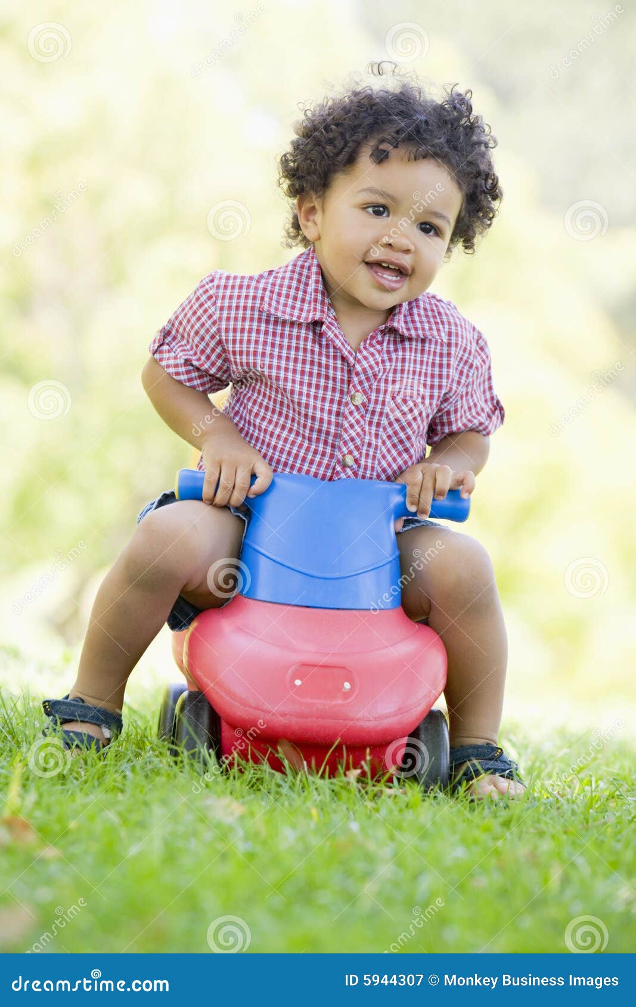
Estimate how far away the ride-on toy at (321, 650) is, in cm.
217.5
